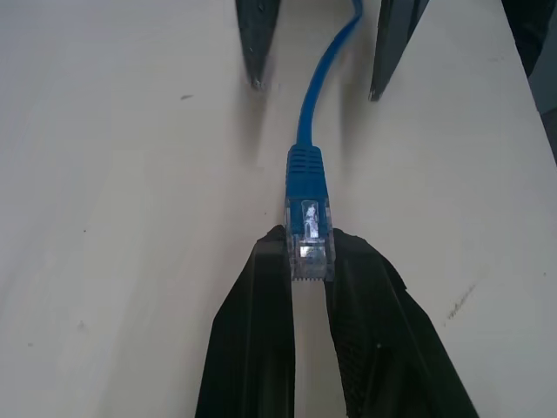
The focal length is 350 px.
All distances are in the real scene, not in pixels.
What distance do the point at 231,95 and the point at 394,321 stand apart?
0.140 metres

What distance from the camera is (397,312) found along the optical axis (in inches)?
2.57

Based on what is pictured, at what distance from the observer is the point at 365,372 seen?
2.49 inches

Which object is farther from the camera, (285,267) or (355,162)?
(355,162)

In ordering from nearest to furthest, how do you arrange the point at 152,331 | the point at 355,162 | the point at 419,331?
the point at 419,331
the point at 152,331
the point at 355,162

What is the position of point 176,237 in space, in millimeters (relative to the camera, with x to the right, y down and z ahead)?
(-40, 11, 135)

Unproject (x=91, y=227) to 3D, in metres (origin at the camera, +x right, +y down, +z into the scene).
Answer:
(-0.077, 0.008, 0.141)

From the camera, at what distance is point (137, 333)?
0.118 meters

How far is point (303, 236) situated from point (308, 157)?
0.092 ft

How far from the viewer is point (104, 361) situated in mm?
114

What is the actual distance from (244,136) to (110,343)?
0.099 m

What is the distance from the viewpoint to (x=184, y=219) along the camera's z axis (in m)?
0.139

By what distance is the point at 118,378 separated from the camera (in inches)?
4.38

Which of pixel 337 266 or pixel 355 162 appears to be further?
pixel 355 162

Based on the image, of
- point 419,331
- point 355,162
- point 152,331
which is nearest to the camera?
point 419,331

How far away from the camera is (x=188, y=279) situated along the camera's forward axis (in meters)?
0.126

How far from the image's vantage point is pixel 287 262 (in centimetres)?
7.8

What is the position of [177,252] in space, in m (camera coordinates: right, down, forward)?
(-0.039, 0.017, 0.132)

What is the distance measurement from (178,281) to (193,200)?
0.114 feet

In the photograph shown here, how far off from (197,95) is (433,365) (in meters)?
0.158

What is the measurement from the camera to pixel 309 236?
0.086 m

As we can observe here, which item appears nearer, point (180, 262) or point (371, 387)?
point (371, 387)
